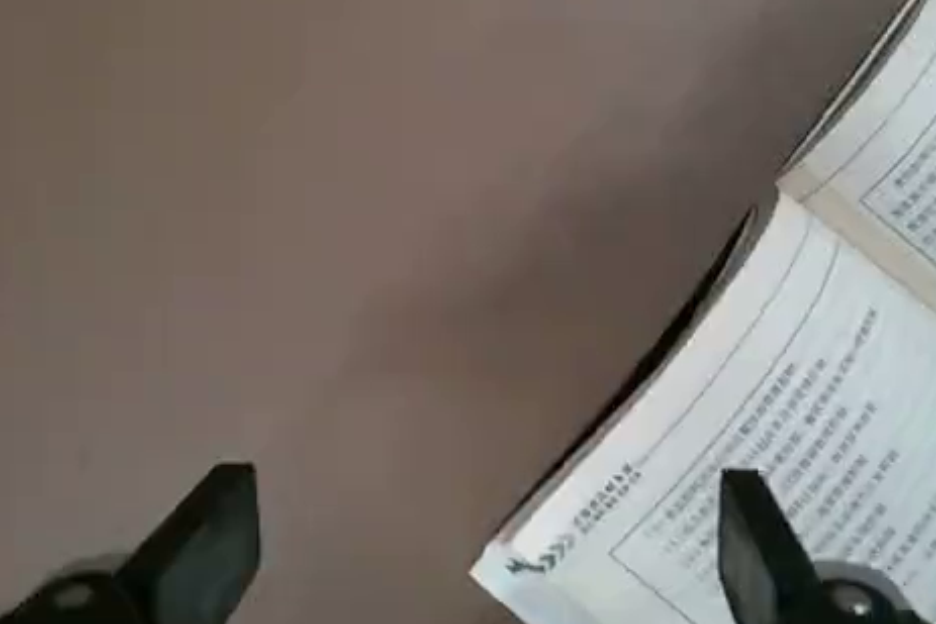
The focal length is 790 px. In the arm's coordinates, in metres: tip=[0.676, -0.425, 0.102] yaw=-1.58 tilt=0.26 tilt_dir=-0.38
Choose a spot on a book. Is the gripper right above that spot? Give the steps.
Book: pixel (928, 340)
Going straight down, the gripper lands at: (486, 414)
Gap right in the picture ≈ 0.137 m
Gap up in the picture ≈ 0.024 m
Picture right, in the arm's axes = (cos(yaw), sin(yaw)) = (cos(-1.58), sin(-1.58)) = (-0.009, -1.000)
Picture up, in the arm's axes = (-sin(yaw), cos(yaw)) = (1.000, -0.009)
Move = gap right × picture right + gap up × picture up = 0.137 × (-0.009, -1.000) + 0.024 × (1.000, -0.009) = (0.023, -0.137) m
New position = tip + move = (0.676, -0.425) + (0.023, -0.137) = (0.699, -0.562) m
Distance to move = √(0.023² + (-0.137)²) = 0.139 m
Lined up (within 0.02 m)? 0.139 ≥ 0.02, so no
